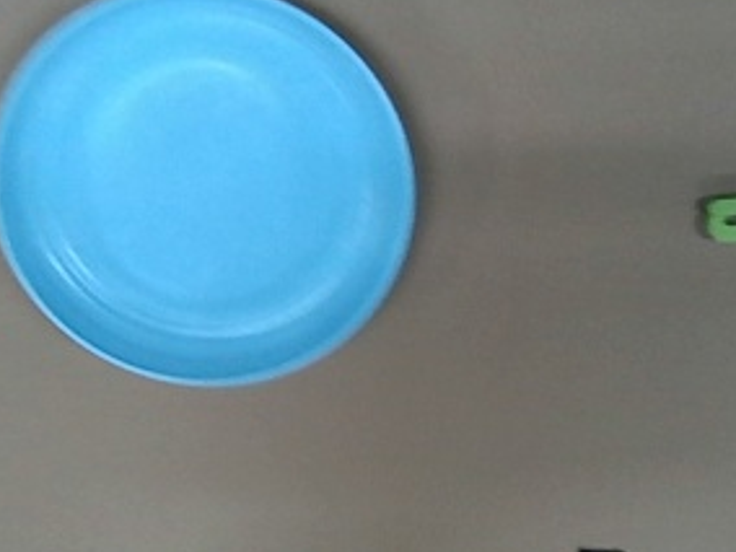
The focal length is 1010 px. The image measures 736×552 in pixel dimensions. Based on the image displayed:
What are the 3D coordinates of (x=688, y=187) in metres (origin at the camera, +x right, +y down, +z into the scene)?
(0.160, -0.044, 0.505)

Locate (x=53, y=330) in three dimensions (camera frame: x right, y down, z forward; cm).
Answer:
(-16.5, 2.8, 52.4)

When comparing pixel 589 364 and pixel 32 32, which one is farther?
pixel 589 364

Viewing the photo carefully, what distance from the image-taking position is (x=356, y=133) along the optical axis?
47.8 centimetres

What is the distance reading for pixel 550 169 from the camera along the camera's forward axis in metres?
0.499

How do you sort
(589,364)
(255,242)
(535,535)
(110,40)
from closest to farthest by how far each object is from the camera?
(110,40) → (255,242) → (589,364) → (535,535)

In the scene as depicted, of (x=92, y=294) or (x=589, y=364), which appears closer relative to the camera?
(x=92, y=294)

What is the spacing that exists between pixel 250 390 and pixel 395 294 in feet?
0.311

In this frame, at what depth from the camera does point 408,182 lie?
0.468m

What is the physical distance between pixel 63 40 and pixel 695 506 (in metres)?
0.421

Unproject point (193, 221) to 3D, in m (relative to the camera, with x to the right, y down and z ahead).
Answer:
(-0.087, -0.027, 0.498)

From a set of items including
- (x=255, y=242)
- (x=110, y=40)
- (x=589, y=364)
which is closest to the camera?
(x=110, y=40)

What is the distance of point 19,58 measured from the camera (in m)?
0.469

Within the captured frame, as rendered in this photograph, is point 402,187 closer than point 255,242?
Yes

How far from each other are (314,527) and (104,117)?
0.258 meters

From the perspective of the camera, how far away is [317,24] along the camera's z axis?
0.439m

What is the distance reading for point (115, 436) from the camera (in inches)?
21.62

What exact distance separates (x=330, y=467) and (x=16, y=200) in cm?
22.2

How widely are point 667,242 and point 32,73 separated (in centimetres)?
32.1

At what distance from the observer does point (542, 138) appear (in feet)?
1.615

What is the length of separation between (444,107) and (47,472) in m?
0.296

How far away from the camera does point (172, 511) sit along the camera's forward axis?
569 mm

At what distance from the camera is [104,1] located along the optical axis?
0.433 m
